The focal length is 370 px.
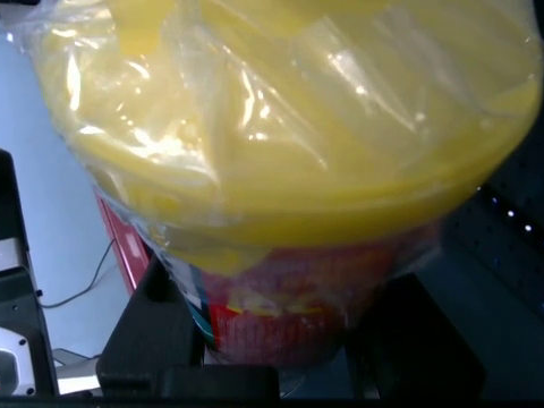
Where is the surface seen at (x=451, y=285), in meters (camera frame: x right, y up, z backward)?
(0.163, -0.074, -0.354)

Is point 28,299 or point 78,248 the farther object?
point 78,248

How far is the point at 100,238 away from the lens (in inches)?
48.45

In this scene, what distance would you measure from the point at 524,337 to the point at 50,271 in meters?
1.253

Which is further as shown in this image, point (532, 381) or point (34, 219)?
point (34, 219)

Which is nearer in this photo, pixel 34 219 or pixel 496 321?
pixel 496 321

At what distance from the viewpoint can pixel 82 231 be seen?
124.1 cm

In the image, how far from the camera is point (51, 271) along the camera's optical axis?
3.772 feet

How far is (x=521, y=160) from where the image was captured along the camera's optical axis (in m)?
0.306

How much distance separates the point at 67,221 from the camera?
4.128 feet

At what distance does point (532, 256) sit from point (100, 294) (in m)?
1.122

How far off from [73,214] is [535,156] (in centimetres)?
134.6

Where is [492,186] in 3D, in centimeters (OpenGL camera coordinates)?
(18.8, 1.5, -33.3)

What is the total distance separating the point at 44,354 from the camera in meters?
0.355

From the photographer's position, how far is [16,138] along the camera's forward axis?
1.470m

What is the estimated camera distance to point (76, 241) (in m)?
1.216

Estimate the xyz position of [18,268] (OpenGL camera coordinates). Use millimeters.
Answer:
(-285, -72, -390)

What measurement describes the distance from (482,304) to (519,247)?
0.192 ft

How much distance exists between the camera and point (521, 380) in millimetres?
310

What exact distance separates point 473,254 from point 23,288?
18.33 inches
